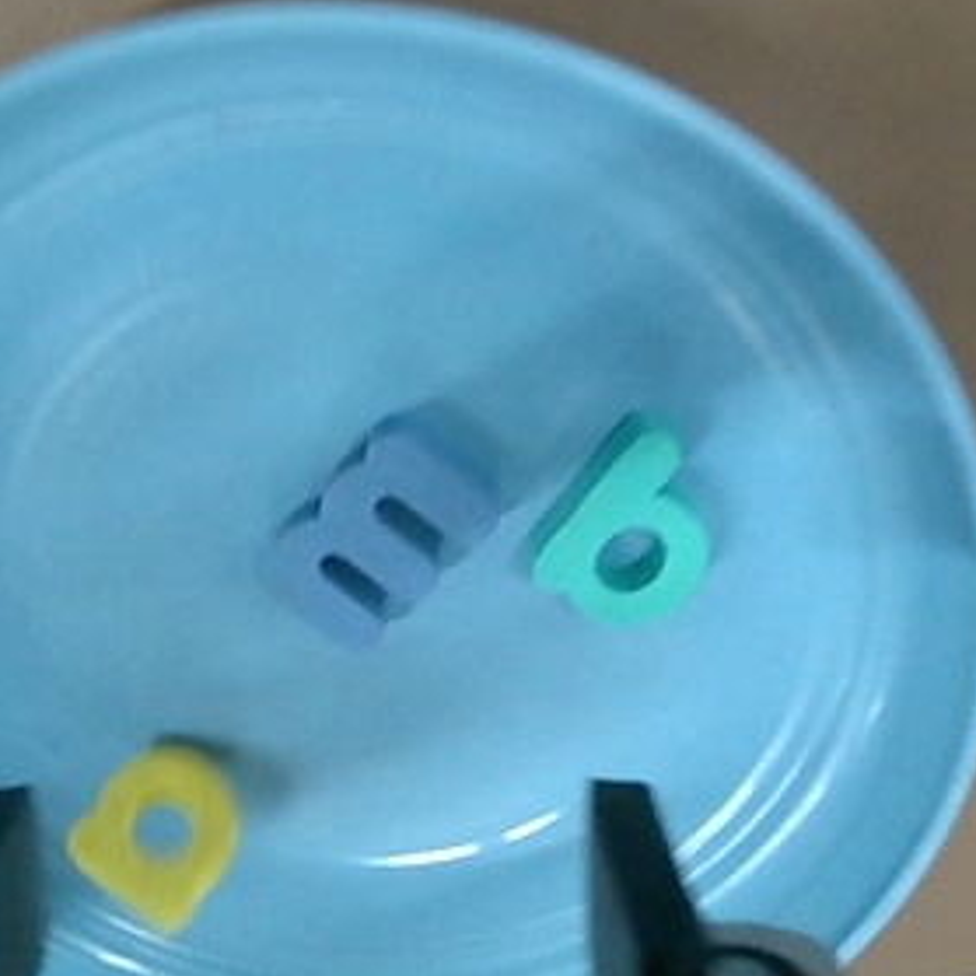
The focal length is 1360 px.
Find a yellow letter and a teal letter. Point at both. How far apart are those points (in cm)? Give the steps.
Yellow letter: pixel (155, 830), depth ≈ 24.3 cm
Teal letter: pixel (620, 529), depth ≈ 21.5 cm
Difference across the image ≈ 9.8 cm
Depth difference = 24.3 - 21.5 = 2.8 cm
Straight-line distance = √(difference across the image² + depth difference²) = √(9.8² + 2.8²) = 10.2 cm
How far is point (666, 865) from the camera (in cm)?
13.5
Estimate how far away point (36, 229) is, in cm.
20.1
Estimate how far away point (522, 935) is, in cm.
24.3
